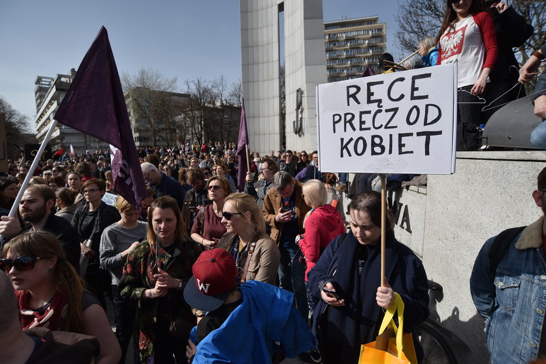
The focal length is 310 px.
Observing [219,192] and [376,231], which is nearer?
[376,231]

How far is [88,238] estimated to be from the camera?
4109 mm

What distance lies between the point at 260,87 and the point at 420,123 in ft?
73.1

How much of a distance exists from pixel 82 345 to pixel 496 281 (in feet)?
7.14

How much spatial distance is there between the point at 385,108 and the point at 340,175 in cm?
822

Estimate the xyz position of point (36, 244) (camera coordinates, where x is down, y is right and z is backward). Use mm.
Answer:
(398, -1516, -2012)

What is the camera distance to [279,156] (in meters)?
17.1

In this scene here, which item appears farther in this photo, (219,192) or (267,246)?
(219,192)

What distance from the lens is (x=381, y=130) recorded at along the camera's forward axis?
200cm

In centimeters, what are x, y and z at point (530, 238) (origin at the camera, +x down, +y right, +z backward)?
(29, 135, -164)

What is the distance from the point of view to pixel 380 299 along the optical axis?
187 cm

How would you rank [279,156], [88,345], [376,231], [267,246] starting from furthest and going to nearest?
[279,156] → [267,246] → [376,231] → [88,345]

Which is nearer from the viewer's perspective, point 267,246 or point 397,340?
point 397,340

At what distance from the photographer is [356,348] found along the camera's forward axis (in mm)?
2129

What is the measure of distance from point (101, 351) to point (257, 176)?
1056 cm

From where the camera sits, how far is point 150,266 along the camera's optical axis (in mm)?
2721

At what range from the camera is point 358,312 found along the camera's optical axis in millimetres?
2117

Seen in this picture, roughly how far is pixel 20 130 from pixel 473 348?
6519 cm

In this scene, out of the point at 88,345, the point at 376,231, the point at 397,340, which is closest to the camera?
the point at 88,345

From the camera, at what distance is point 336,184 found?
29.2 feet

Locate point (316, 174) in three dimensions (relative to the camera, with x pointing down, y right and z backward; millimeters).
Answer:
(-218, 1258, -9125)

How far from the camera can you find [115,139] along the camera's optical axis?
3.16 meters

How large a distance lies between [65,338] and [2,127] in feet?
13.8
